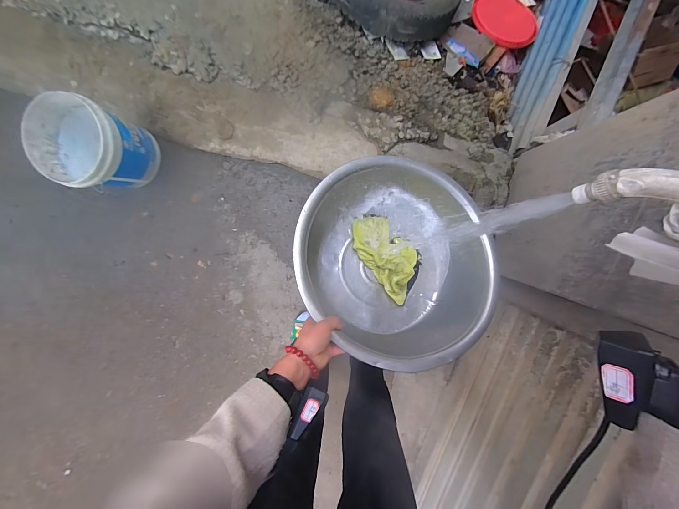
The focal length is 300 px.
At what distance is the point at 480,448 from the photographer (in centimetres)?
76.6

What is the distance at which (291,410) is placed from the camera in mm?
397

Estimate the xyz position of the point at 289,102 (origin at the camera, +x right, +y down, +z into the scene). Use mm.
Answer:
(-180, -548, 1067)

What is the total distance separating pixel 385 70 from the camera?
118.7cm

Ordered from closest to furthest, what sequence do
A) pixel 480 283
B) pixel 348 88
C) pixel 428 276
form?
pixel 480 283 < pixel 428 276 < pixel 348 88

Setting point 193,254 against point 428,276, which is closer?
point 428,276

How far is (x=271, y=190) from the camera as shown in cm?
111.4

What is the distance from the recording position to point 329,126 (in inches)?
41.51

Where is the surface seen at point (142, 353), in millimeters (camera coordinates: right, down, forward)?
(-786, 397, 1181)

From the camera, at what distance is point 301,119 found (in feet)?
3.435

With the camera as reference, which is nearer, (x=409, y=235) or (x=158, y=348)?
(x=409, y=235)

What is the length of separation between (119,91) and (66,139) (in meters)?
0.282

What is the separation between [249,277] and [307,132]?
1.890 ft

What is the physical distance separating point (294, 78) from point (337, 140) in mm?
286

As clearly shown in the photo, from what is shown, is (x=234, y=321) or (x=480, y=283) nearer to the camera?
(x=480, y=283)

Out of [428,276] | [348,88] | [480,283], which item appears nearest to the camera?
[480,283]

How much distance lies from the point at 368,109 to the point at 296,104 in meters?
0.258

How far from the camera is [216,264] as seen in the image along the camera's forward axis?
3.700 ft

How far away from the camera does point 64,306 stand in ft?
4.065

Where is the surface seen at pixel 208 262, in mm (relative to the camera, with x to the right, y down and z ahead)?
(-500, 30, 1129)

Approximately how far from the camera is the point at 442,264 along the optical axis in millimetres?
717

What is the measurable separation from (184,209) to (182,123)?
315 millimetres

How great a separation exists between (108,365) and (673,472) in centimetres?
155.7
